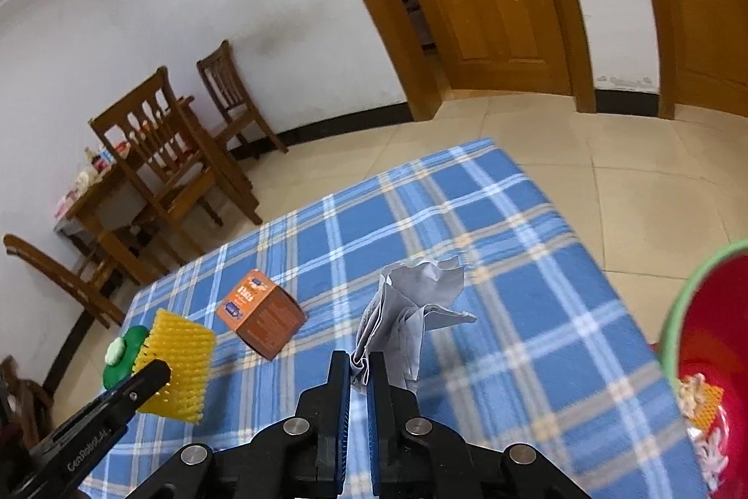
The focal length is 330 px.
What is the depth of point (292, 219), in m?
0.377
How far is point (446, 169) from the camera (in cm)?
32.1
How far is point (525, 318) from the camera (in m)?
0.186
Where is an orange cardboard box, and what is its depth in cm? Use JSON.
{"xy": [258, 308], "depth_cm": 23.0}
